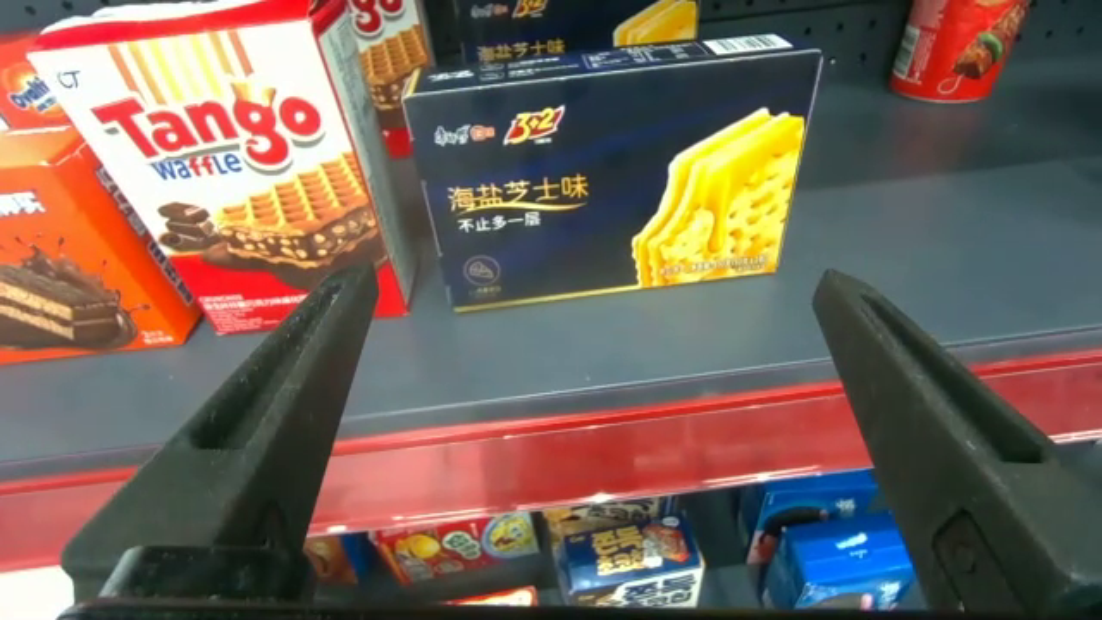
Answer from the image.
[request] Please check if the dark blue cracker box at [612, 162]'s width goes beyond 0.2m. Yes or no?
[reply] No.
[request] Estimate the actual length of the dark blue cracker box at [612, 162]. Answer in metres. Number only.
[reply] 0.149
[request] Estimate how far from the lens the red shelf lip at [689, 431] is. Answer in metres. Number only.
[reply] 0.214
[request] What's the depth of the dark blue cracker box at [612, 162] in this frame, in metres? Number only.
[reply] 0.217
